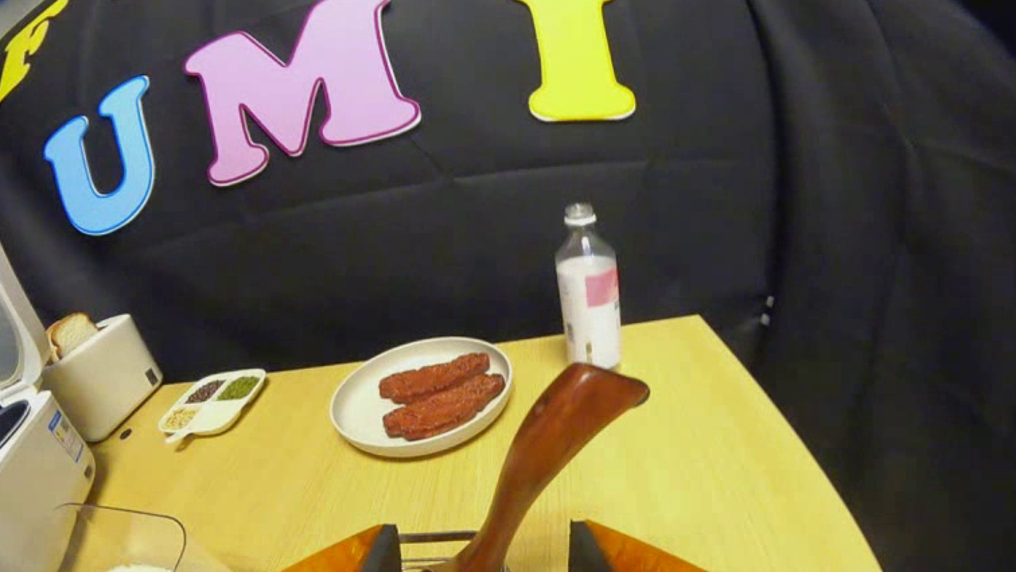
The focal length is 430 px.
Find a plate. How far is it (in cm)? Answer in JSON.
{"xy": [358, 405], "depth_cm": 47.2}
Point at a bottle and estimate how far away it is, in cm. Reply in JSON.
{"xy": [586, 260], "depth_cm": 38.2}
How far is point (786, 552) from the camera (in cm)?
19.0
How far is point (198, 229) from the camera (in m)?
0.601
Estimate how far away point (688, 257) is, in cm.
63.0
